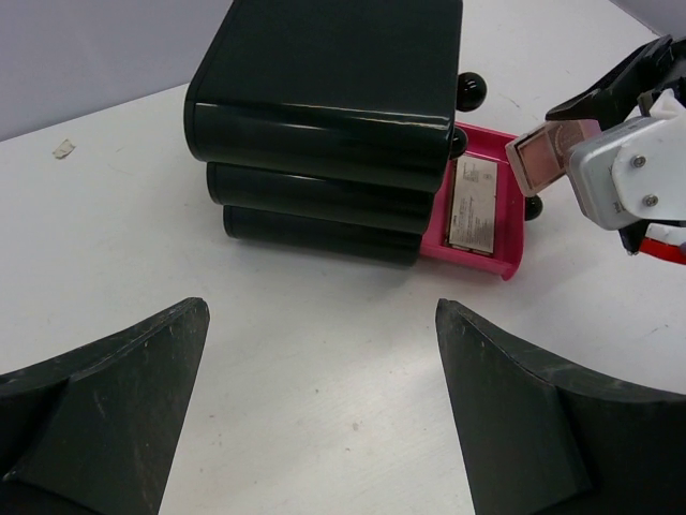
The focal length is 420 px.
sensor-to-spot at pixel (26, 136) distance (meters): 0.530
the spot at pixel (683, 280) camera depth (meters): 0.422
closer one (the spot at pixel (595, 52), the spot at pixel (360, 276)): spot at pixel (360, 276)
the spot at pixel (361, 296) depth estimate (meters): 0.420
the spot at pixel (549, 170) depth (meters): 0.332
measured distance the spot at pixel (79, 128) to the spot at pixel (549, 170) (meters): 0.548
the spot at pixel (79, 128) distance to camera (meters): 0.536
